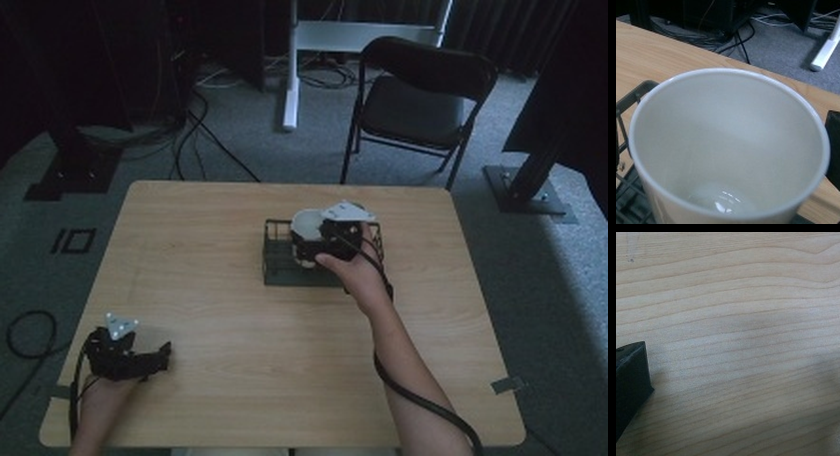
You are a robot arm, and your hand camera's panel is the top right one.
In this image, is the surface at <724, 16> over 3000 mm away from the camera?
no
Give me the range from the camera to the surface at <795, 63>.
approximately 151.1 cm
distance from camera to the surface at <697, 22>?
approximately 150.4 cm
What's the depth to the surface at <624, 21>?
approximately 138.0 cm
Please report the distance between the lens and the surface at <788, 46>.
approximately 164.0 cm
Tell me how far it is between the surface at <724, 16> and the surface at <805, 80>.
approximately 56.9 cm
